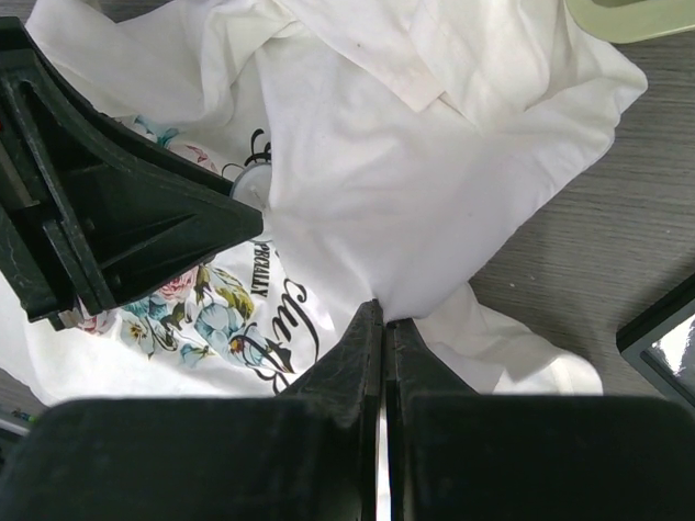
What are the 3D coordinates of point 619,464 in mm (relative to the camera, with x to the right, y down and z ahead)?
(18, 13, 29)

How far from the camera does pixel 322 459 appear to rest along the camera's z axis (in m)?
0.037

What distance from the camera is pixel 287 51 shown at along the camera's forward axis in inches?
10.27

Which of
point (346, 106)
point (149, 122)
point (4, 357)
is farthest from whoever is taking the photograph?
point (4, 357)

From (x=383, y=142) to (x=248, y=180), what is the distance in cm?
8.4

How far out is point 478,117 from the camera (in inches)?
8.75

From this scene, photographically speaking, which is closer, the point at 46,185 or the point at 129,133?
the point at 46,185

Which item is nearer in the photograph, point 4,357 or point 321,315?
point 321,315

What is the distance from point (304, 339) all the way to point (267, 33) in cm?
18.2

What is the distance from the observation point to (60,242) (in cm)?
17.6

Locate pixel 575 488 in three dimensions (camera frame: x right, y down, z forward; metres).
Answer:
(0.015, 0.015, 0.029)

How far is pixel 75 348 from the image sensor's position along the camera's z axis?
0.390 meters

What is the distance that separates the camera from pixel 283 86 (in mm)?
256

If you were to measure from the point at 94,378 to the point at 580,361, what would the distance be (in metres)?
0.378

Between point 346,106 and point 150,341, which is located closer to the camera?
point 346,106

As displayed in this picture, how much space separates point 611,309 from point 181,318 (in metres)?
0.289

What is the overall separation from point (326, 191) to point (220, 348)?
16.3 cm

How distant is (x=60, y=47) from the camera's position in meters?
0.264

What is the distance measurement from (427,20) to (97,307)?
0.614 ft

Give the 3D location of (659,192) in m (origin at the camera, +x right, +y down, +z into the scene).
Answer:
(0.151, -0.033, 0.215)

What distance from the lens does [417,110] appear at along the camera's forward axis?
0.770 feet

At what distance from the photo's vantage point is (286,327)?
0.315m

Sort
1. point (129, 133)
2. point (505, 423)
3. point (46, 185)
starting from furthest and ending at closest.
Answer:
point (129, 133)
point (46, 185)
point (505, 423)
